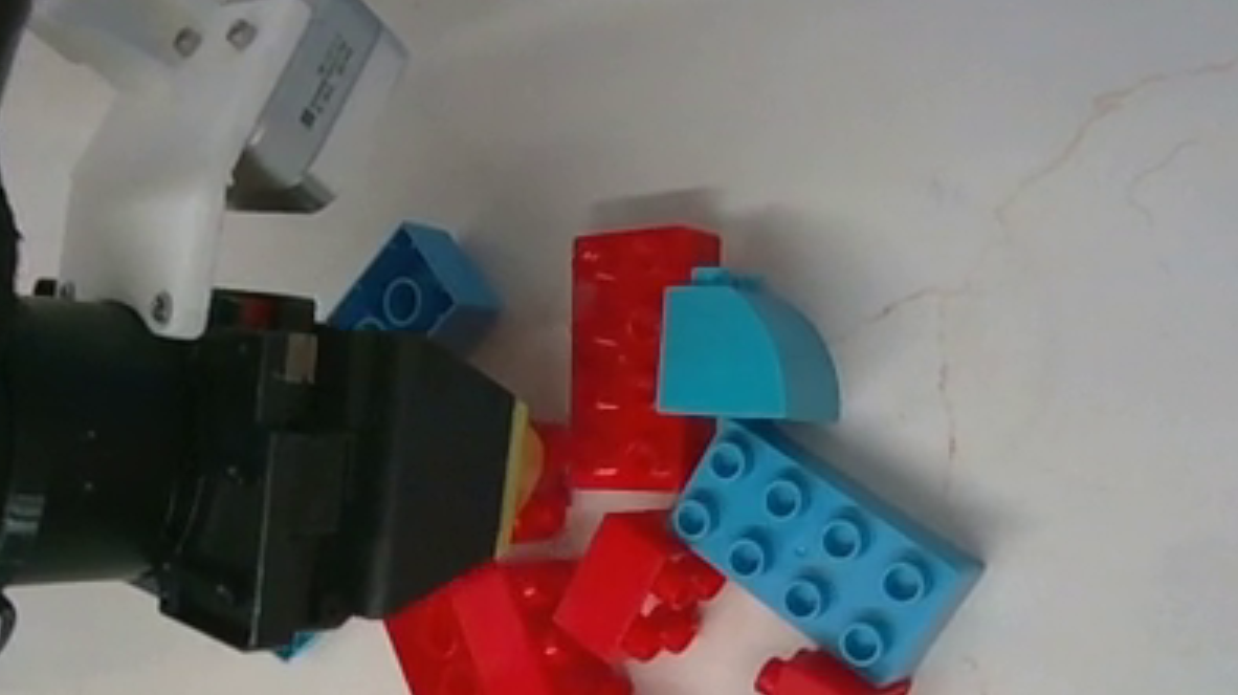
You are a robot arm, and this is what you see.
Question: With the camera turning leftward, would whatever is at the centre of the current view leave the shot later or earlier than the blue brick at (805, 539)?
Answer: later

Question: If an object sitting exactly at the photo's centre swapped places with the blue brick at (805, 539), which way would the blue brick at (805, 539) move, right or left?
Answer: left

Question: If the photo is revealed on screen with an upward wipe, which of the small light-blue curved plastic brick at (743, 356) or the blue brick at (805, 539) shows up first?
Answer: the blue brick

